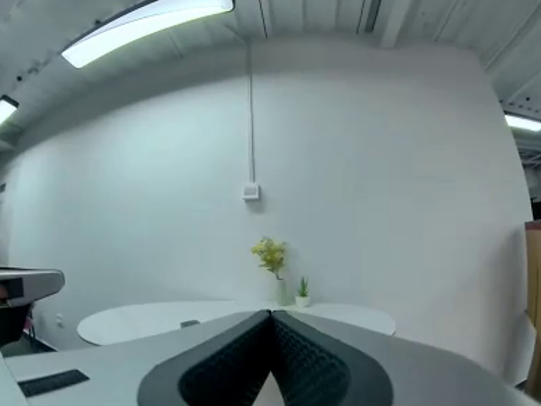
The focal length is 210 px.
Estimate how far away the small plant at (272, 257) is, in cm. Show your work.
True size ≈ 15.8 cm
Edge pixels: (252, 251), (284, 262)
Size in pixels = √((284 − 252)² + (262 − 251)²) = 34 px
Depth = focal length × true size ÷ size in pixels = 210 × 15.8 ÷ 34 = 97.6 cm
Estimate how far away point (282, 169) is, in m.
1.172
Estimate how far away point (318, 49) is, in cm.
133.3
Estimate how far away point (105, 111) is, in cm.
150.0
